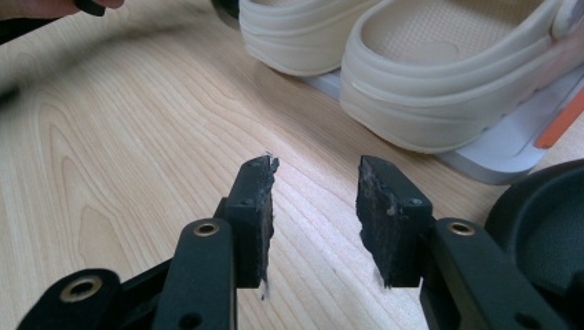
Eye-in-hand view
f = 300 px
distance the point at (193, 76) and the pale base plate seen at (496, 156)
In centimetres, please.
23.7cm

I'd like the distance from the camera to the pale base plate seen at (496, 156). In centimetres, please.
16.3cm

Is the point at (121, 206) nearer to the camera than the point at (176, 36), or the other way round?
the point at (121, 206)

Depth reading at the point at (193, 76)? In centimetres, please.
26.7cm

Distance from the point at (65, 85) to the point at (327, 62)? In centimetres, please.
25.7cm

